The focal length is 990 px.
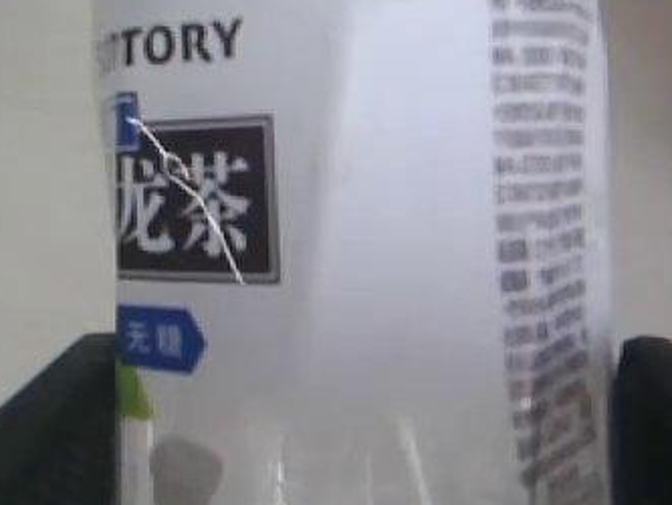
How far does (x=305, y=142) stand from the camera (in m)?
0.088

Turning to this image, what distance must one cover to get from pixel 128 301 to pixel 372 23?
1.38 inches

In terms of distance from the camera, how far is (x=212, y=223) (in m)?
0.091

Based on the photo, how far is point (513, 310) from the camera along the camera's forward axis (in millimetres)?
94

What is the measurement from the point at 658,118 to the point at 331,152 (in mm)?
275

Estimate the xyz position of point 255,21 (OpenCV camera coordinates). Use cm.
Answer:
(-0.7, -2.1, 8.8)

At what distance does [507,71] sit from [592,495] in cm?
4.3

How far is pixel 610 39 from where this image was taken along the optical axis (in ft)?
1.108

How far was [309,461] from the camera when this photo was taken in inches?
3.57

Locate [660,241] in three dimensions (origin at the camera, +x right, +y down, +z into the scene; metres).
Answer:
(0.110, -0.004, 0.337)

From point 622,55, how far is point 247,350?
0.916 feet

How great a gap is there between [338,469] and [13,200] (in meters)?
0.288

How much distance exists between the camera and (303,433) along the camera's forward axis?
0.298ft

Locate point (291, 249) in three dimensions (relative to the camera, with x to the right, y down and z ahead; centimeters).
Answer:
(-0.4, 0.0, 8.9)

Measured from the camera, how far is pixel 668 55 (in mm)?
336

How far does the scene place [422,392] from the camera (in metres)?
0.091

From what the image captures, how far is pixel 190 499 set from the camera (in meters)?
0.095

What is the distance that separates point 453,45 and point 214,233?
0.091 feet
